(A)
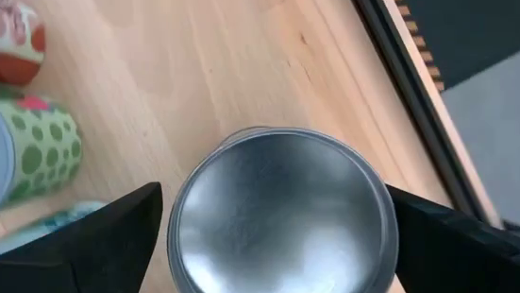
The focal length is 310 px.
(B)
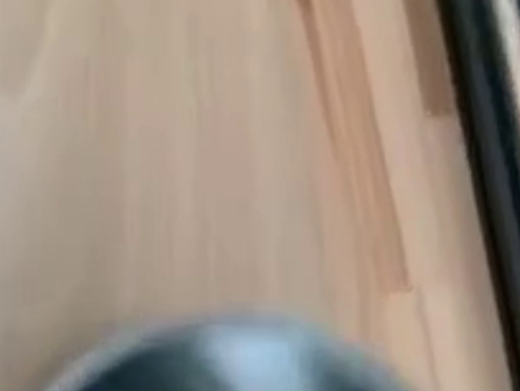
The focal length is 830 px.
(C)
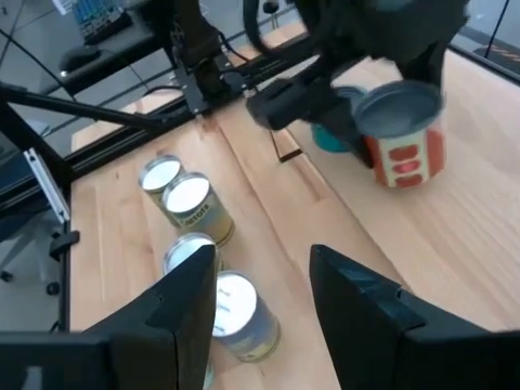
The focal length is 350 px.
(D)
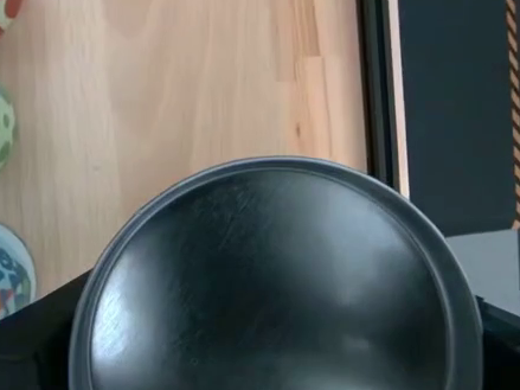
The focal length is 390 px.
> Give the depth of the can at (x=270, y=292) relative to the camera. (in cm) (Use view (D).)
7.0 cm
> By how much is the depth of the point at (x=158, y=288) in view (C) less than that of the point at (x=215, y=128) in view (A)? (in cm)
11.1 cm
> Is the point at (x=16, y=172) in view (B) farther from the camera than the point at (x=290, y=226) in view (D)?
yes
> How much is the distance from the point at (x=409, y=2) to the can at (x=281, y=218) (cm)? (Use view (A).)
124.9 cm
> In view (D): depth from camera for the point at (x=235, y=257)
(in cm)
7.0 cm
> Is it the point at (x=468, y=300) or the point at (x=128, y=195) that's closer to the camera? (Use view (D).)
the point at (x=468, y=300)
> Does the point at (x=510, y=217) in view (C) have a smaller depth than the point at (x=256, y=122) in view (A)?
no
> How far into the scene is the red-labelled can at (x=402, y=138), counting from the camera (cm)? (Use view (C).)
25.8 cm
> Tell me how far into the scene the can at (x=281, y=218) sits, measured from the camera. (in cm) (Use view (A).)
8.9 cm
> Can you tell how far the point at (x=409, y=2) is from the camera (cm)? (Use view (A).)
109.5 cm
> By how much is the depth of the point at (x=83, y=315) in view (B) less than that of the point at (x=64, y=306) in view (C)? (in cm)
31.3 cm
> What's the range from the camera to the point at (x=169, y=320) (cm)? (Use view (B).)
20.6 cm
